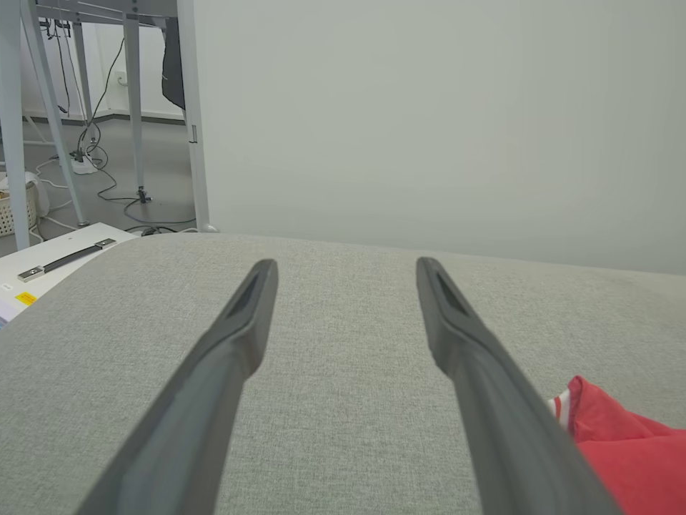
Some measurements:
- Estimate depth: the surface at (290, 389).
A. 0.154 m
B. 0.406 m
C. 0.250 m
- C
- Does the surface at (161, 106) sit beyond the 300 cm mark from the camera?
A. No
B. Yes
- A
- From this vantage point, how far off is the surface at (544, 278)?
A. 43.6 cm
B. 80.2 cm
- A
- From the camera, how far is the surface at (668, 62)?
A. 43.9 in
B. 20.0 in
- B
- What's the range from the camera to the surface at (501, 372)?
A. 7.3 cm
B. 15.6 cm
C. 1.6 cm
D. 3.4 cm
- A
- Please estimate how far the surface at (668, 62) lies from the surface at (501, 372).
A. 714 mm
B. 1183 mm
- A
